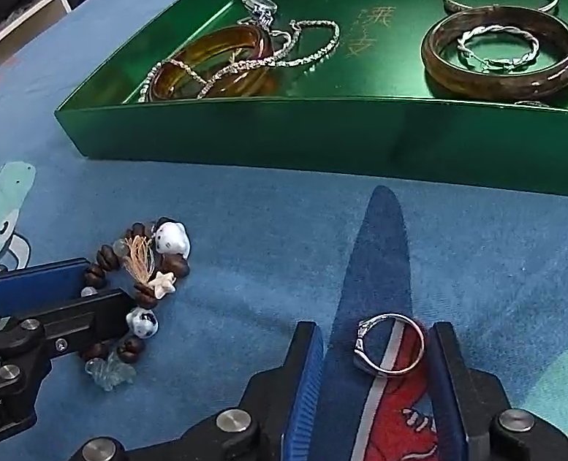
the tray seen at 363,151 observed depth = 15 cm
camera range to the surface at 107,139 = 22 cm
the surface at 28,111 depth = 37 cm
